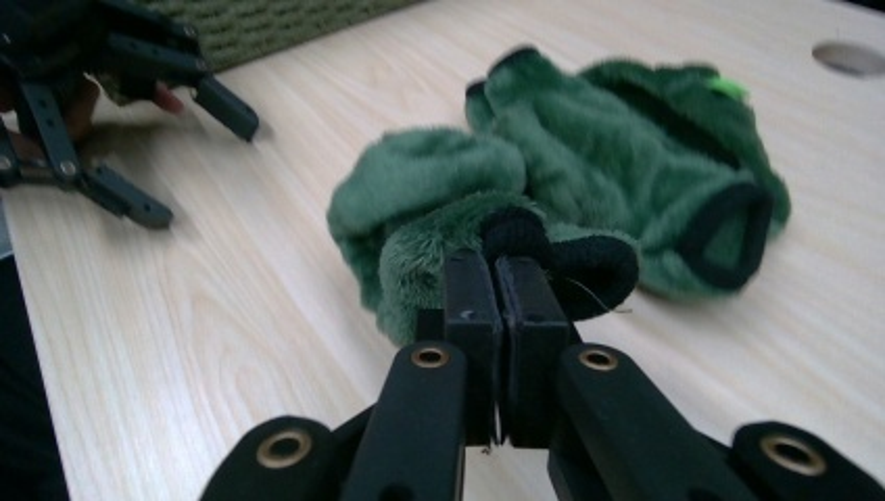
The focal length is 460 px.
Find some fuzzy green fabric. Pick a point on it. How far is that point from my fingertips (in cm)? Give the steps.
Where the fingertips would meet: pixel (477, 276), depth ≈ 11.2 cm
Fuzzy green fabric: pixel (637, 142), depth ≈ 21.3 cm
Forward = object depth - fingertip depth = 21.3 - 11.2 = 10.1 cm
Right of the fingertips ≈ 8.3 cm
Down from the fingertips ≈ -5.7 cm
Straight-line distance = √(forward² + right² + down²) = √(10.1² + 8.3² + (-5.7)²) = 14.3 cm
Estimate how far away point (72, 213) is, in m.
0.267
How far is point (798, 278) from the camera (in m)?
0.214
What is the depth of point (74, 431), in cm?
18.6
